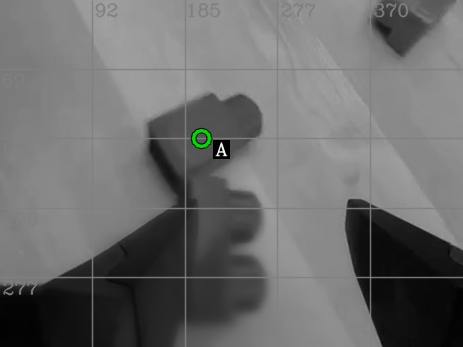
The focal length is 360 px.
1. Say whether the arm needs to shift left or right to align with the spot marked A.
left
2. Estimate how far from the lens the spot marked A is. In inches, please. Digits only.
6.8
